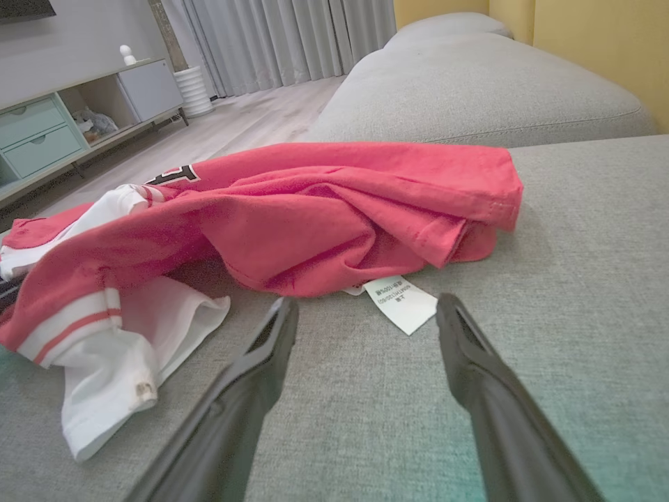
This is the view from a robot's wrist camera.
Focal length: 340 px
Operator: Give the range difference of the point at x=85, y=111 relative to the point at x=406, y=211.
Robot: Approx. 217.5 cm.
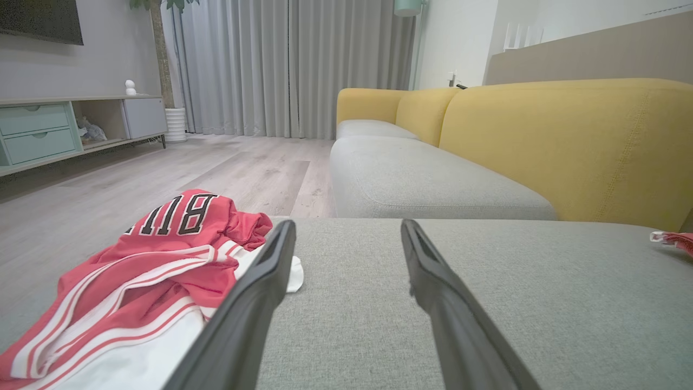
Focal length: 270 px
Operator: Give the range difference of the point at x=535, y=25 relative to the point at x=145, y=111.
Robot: Approx. -66.9 cm.
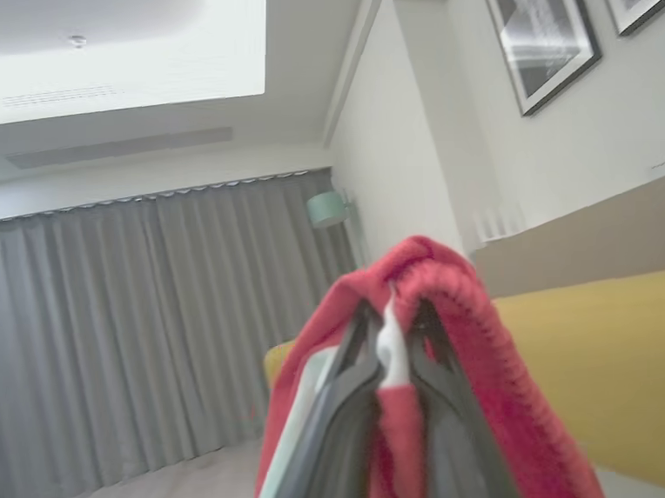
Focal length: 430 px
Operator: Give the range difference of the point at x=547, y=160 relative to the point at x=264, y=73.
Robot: Approx. -117.8 cm.
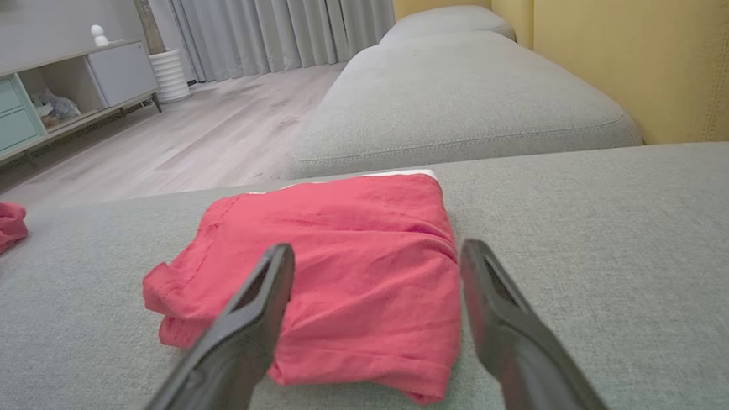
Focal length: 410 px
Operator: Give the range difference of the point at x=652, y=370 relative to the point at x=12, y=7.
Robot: Approx. -216.3 cm.
